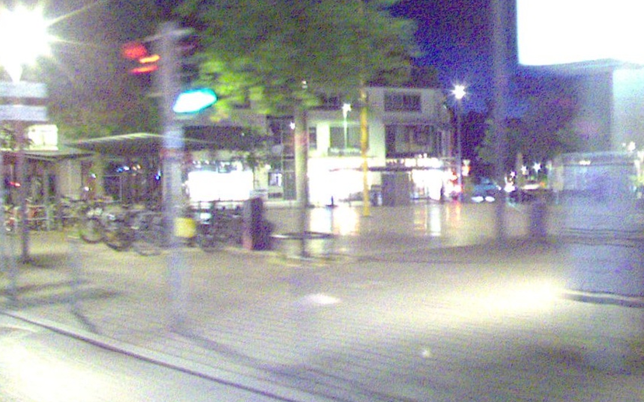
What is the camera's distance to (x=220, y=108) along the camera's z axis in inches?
2606

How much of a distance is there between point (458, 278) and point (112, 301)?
4.99 metres

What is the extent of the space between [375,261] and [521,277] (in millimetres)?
3567

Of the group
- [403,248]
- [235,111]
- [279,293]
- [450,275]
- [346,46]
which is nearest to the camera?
[279,293]

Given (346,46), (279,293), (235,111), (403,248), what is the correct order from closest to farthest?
(279,293) → (346,46) → (403,248) → (235,111)

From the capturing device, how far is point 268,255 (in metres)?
16.1

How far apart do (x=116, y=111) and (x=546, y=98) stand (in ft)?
131

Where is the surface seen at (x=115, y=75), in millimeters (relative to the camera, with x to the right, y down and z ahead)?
(-5779, -3480, 22148)

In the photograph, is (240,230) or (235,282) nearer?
(235,282)

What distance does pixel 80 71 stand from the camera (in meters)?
23.2

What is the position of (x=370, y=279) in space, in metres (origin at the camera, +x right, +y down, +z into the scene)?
(0.79, 1.19, 11.71)

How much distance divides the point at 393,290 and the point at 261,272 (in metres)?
3.36

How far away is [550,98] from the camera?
2190 inches

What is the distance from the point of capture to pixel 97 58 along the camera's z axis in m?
21.3

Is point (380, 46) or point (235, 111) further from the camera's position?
point (235, 111)

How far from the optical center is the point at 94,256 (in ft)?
55.5

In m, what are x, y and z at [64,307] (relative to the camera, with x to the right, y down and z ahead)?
(-3.31, 1.34, 10.27)

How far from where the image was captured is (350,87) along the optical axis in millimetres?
12829

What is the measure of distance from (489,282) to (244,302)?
3606mm

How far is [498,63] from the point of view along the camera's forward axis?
1697 centimetres

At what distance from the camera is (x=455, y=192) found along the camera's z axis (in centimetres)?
6093

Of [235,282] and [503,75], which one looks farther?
[503,75]

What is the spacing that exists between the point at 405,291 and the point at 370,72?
180 inches
